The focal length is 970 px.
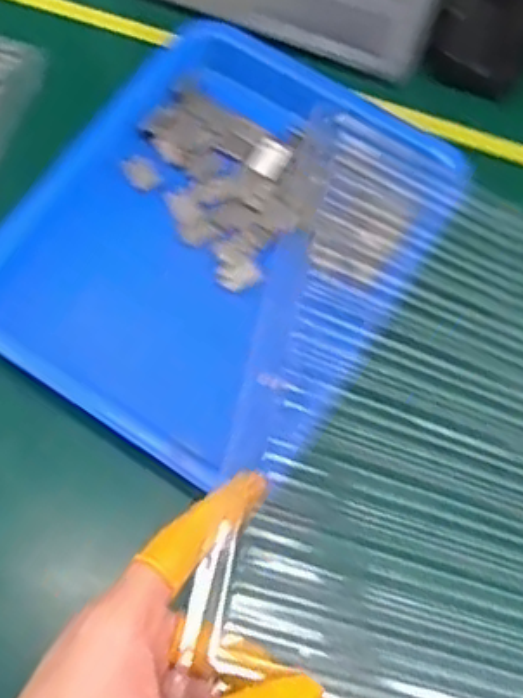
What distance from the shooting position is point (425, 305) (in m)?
0.462

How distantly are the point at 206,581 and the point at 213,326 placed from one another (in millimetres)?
151

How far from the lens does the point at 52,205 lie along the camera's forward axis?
0.461m

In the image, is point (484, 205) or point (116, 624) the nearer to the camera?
point (116, 624)

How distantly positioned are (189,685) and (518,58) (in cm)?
40.5

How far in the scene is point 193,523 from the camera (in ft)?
1.152

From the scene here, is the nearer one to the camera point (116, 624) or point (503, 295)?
point (116, 624)

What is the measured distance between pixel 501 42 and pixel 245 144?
182 millimetres

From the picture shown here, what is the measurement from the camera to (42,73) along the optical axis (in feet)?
1.629

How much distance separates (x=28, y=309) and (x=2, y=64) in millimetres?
141

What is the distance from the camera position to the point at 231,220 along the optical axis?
0.483 meters

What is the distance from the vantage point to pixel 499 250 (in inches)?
18.57

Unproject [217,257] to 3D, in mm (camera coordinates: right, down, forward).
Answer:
(-22, -46, 476)

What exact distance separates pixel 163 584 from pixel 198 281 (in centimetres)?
17.9

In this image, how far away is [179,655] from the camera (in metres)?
0.338

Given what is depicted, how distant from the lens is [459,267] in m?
0.469

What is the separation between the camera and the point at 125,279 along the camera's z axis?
18.33 inches

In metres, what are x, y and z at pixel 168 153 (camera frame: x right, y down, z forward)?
(-0.048, -0.102, 0.494)

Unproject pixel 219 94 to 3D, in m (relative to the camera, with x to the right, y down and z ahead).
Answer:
(-0.022, -0.133, 0.497)

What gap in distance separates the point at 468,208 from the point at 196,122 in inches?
5.73
